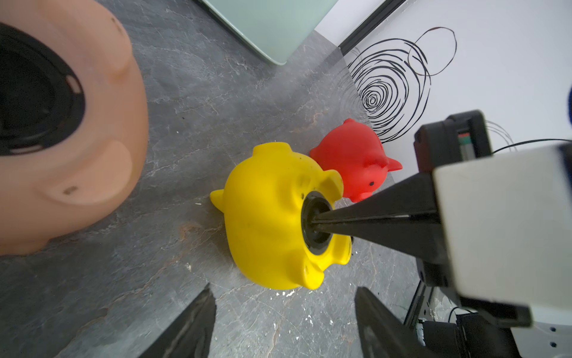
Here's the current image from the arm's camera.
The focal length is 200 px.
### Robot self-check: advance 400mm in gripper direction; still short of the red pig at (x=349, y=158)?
No.

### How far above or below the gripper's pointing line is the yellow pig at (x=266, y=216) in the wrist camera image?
Up 6mm.

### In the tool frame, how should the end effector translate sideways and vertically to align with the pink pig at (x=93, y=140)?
Left 77mm / up 66mm.

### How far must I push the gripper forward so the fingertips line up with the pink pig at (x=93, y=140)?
16mm.

